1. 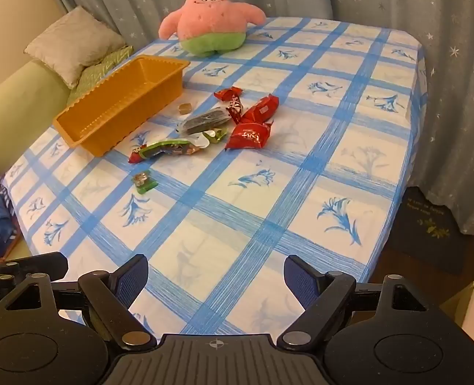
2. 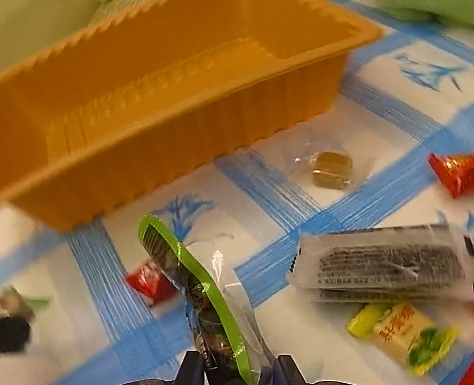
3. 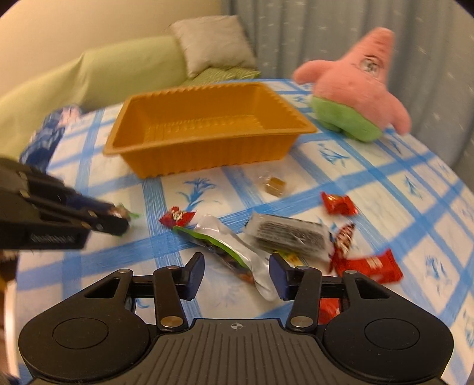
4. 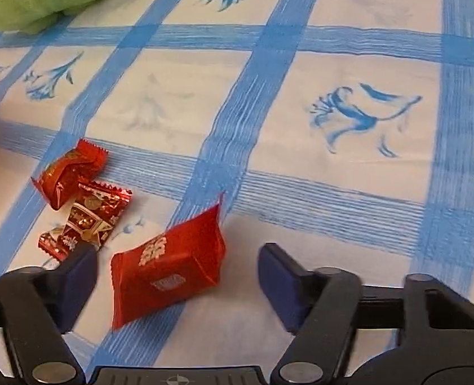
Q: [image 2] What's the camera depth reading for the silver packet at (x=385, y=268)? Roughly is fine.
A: 184 millimetres from the camera.
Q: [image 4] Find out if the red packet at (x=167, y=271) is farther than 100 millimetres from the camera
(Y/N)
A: Y.
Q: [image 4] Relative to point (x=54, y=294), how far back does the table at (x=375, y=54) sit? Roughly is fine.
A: Around 131 millimetres deeper.
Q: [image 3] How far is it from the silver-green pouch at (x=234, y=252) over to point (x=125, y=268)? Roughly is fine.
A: About 111 millimetres.
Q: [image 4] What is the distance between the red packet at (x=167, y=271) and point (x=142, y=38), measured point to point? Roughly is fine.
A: I'd say 207 millimetres.
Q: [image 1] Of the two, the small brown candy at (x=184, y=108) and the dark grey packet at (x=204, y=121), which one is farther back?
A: I'd go with the small brown candy.
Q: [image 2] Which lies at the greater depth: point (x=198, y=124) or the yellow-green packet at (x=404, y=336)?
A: Point (x=198, y=124) is the more distant one.
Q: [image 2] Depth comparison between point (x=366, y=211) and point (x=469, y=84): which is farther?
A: Point (x=469, y=84) is more distant.
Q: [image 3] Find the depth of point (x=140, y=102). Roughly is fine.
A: Somewhere near 352 millimetres.
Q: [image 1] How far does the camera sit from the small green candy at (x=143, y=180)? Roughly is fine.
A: Estimated at 370 millimetres.
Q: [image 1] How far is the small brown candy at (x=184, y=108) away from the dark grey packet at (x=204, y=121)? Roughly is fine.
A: They're about 96 millimetres apart.
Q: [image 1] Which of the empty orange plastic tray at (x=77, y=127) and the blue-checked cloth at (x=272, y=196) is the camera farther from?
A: The empty orange plastic tray lies farther out.
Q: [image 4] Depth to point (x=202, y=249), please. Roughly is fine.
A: Roughly 166 millimetres.
